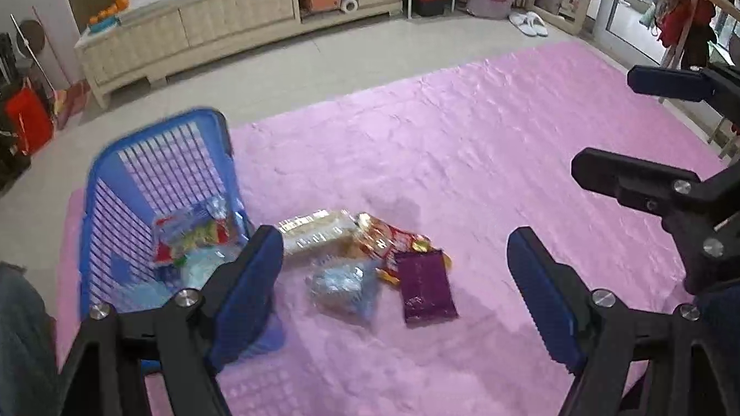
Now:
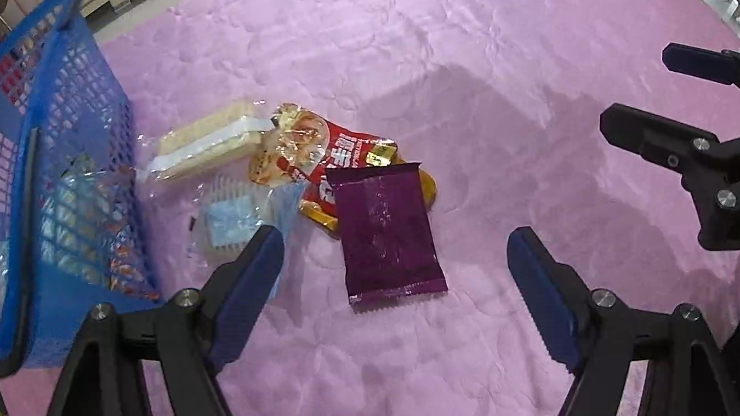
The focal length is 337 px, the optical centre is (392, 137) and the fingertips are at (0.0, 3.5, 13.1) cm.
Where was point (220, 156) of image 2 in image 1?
[326, 243]
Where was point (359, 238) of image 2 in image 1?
[411, 289]
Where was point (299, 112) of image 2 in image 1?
[370, 219]
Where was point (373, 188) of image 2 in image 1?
[417, 262]
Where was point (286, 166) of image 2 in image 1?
[366, 250]
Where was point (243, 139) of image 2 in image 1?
[340, 234]
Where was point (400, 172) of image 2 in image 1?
[432, 254]
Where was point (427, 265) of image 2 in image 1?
[448, 302]
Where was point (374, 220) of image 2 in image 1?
[419, 280]
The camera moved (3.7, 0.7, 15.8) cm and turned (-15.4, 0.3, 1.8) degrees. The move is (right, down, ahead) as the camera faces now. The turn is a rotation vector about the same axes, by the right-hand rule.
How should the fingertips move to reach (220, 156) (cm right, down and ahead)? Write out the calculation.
Match in image 1: (326, 243)
Lens distortion: too large to triangulate
Depth ~ 18.7 cm
Right of the camera ~ -10.6 cm
Down from the camera ~ 1.2 cm
Offset = (right, down, depth) - fingertips = (-10.6, 1.2, 18.7) - (0.0, 3.5, 13.1) = (-10.6, -2.3, 5.6) cm
Is that point where the fingertips would close? no
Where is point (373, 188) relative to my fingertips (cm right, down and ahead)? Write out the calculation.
Match in image 1: (417, 262)
Lens distortion: too large to triangulate
Depth ~ 17.9 cm
Right of the camera = (x - centre x) * depth / focal length = (373 - 392) * 17.9 / 337 = -1.0 cm
Down from the camera = (y - centre y) * depth / focal length = (188 - 137) * 17.9 / 337 = 2.7 cm
Offset = (right, down, depth) - fingertips = (-1.0, 2.7, 17.9) - (0.0, 3.5, 13.1) = (-1.0, -0.8, 4.8) cm
Is that point where the fingertips would close? no
